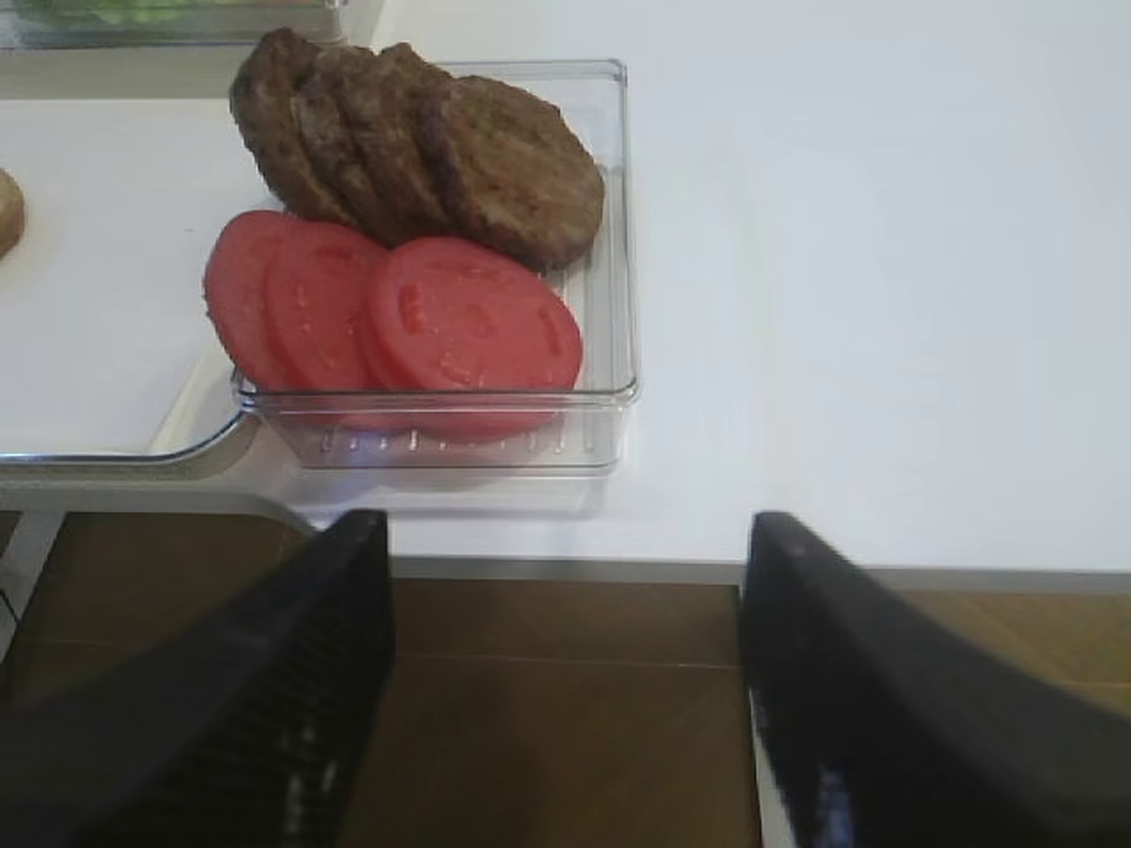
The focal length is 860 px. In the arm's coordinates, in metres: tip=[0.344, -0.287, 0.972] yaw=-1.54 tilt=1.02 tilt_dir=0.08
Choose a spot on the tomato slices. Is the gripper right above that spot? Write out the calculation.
Tomato slices: at (393, 313)
Where the gripper would land: (609, 809)
Error right in the picture ≈ -0.069 m
Error up in the picture ≈ 0.150 m
Picture right, in the arm's axes = (cos(yaw), sin(yaw)) = (cos(-1.54), sin(-1.54)) = (0.031, -1.000)
Picture up, in the arm's axes = (-sin(yaw), cos(yaw)) = (1.000, 0.031)
Move = error right × picture right + error up × picture up = -0.069 × (0.031, -1.000) + 0.150 × (1.000, 0.031) = (0.148, 0.074) m
New position = tip + move = (0.344, -0.287) + (0.148, 0.074) = (0.492, -0.213) m
Length of the move = √(0.148² + 0.074²) = 0.165 m
Lined up (within 0.02 m)? 0.165 ≥ 0.02, so no
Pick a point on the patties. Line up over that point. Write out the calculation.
Patties: at (428, 145)
Where the gripper would land: (609, 809)
Error right in the picture ≈ -0.061 m
Error up in the picture ≈ 0.225 m
Picture right, in the arm's axes = (cos(yaw), sin(yaw)) = (cos(-1.54), sin(-1.54)) = (0.031, -1.000)
Picture up, in the arm's axes = (-sin(yaw), cos(yaw)) = (1.000, 0.031)
Move = error right × picture right + error up × picture up = -0.061 × (0.031, -1.000) + 0.225 × (1.000, 0.031) = (0.223, 0.068) m
New position = tip + move = (0.344, -0.287) + (0.223, 0.068) = (0.567, -0.219) m
Length of the move = √(0.223² + 0.068²) = 0.233 m
Already lined up (within 0.02 m)? 0.233 ≥ 0.02, so no
